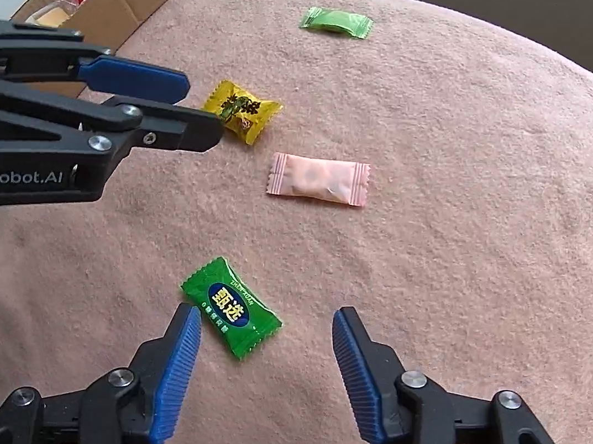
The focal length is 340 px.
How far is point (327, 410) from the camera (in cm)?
13.0
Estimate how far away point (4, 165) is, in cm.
6.6
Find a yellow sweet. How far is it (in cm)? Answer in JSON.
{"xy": [247, 110], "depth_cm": 18.0}
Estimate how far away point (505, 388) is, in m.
0.11
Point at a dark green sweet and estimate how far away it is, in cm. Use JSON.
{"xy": [232, 309], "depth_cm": 15.0}
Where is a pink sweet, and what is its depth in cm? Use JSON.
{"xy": [319, 180], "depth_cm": 16.2}
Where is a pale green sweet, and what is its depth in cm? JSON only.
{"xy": [336, 22], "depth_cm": 19.6}
